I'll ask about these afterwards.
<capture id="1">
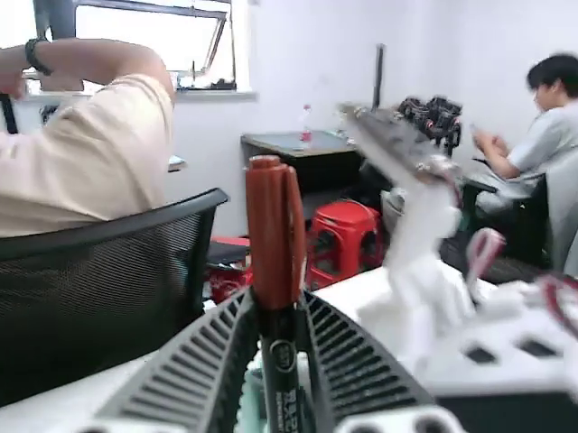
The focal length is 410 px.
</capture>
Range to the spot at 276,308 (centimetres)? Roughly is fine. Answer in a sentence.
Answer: The camera is 12 centimeters from the spot at 276,308.
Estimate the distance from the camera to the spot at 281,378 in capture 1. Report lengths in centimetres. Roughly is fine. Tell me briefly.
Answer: 13 centimeters or so.
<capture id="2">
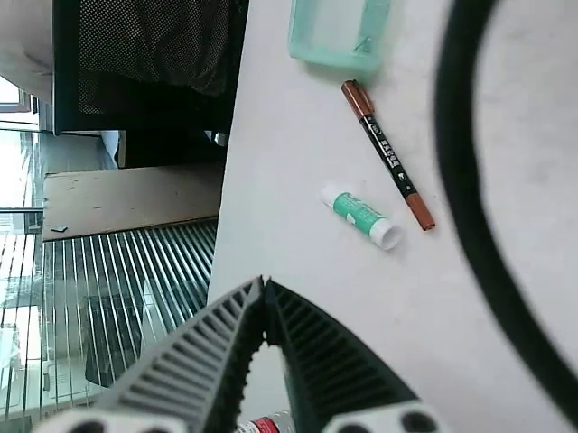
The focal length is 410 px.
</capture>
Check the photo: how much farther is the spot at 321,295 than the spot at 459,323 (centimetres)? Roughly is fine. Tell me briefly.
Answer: Looks like 12 centimeters.
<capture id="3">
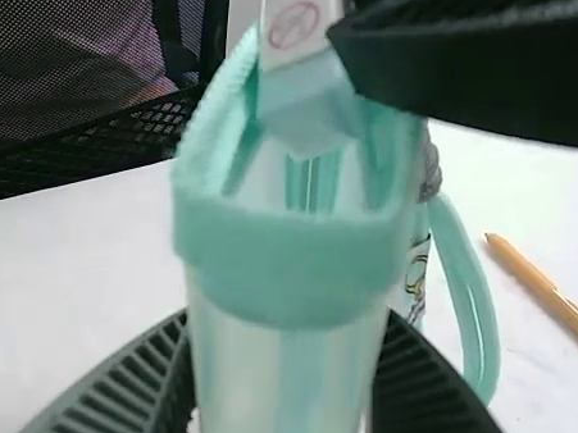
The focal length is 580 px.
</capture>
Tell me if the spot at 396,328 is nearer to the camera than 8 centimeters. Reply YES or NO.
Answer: NO
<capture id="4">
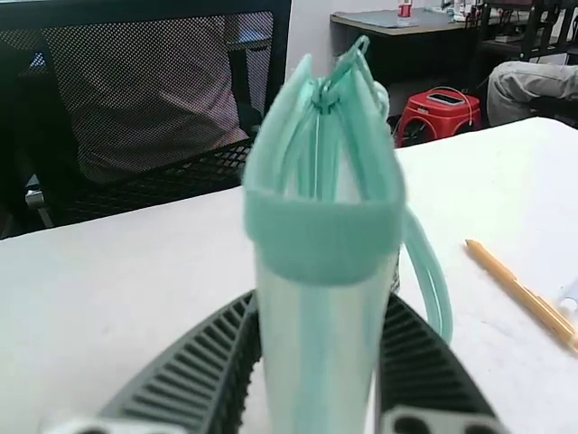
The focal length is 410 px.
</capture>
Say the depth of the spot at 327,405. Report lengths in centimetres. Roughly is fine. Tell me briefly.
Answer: Roughly 11 centimeters from the viewpoint.
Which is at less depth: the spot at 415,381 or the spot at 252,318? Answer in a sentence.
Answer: I'd say the spot at 415,381.
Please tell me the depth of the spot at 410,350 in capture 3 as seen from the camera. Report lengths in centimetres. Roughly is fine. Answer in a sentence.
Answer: Its depth is about 11 centimeters.
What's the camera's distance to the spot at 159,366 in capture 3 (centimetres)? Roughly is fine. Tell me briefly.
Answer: Roughly 10 centimeters.
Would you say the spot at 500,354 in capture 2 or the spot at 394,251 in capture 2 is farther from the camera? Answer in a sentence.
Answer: That would be the spot at 394,251 in capture 2.
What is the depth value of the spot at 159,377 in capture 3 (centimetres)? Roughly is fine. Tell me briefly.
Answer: About 10 centimeters from the camera.
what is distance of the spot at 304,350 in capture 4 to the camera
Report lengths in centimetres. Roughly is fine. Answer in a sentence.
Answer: I'd say 10 centimeters.
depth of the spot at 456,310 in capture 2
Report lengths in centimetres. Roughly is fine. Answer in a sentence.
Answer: The spot at 456,310 in capture 2 sits about 25 centimeters away.
